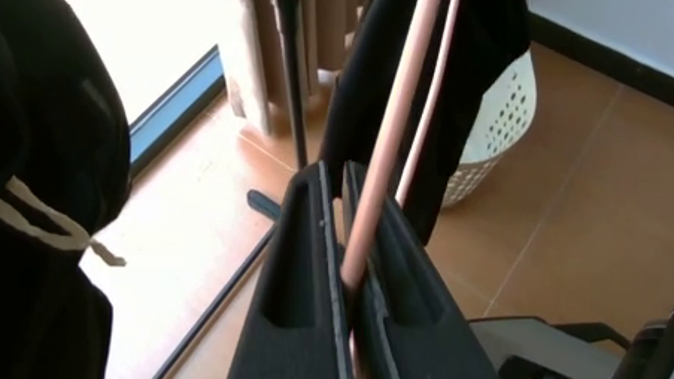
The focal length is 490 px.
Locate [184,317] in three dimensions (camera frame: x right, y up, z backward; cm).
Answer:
(-38.8, -32.1, -119.9)

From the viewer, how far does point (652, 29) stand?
4.538ft

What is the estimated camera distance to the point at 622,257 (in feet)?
4.279

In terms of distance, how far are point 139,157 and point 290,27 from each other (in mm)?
871

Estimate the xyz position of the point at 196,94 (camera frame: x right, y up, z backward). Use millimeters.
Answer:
(-412, 275, -1397)

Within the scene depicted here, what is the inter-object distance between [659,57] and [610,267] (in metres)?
0.612

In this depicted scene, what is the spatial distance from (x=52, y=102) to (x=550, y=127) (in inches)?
52.74

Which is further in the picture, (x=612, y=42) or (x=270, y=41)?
(x=612, y=42)

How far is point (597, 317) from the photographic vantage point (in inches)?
48.62

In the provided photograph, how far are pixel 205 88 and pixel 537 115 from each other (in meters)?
0.969

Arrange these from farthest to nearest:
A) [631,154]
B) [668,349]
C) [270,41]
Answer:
[631,154] > [270,41] > [668,349]

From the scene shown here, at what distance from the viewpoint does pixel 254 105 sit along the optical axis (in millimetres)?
1320

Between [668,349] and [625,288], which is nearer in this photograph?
[668,349]

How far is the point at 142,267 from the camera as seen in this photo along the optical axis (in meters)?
1.246

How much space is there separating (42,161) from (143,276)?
87.2 cm

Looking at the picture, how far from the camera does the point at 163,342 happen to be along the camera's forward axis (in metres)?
1.170

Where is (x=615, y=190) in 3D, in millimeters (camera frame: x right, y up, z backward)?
(748, -3, -1384)

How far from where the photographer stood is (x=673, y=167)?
1421mm

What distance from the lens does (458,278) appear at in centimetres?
126.3

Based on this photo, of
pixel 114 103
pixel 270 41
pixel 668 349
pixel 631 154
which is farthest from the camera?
pixel 631 154

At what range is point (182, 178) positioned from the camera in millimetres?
1361

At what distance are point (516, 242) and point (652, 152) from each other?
495 millimetres

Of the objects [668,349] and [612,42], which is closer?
[668,349]
